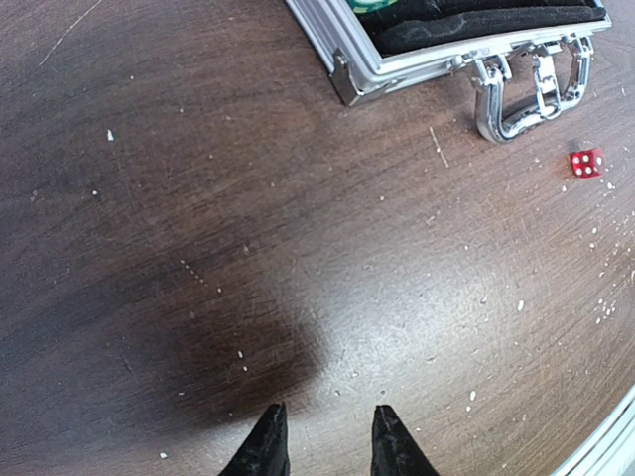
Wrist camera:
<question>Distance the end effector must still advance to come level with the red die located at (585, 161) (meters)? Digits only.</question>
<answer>0.092</answer>
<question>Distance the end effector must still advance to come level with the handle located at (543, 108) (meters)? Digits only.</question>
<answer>0.086</answer>
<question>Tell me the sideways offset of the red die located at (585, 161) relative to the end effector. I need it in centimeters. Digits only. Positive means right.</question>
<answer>+14.6</answer>
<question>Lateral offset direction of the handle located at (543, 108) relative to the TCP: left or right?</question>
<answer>right</answer>
